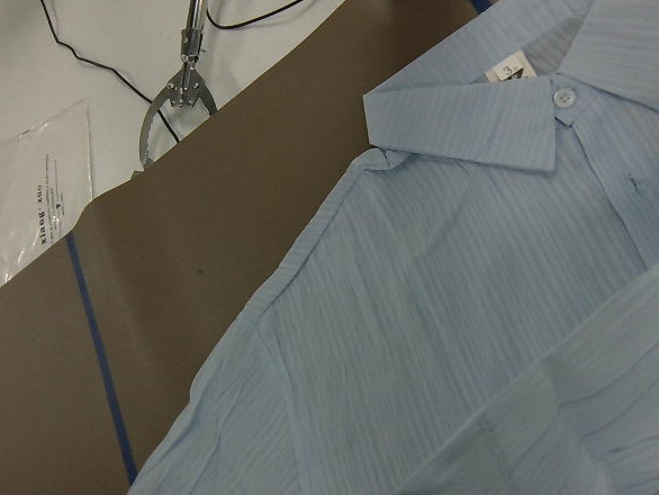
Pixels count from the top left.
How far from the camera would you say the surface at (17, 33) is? approx. 792 millimeters
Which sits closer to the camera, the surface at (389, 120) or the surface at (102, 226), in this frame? the surface at (389, 120)
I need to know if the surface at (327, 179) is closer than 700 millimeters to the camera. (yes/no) yes
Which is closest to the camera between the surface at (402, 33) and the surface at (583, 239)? the surface at (583, 239)
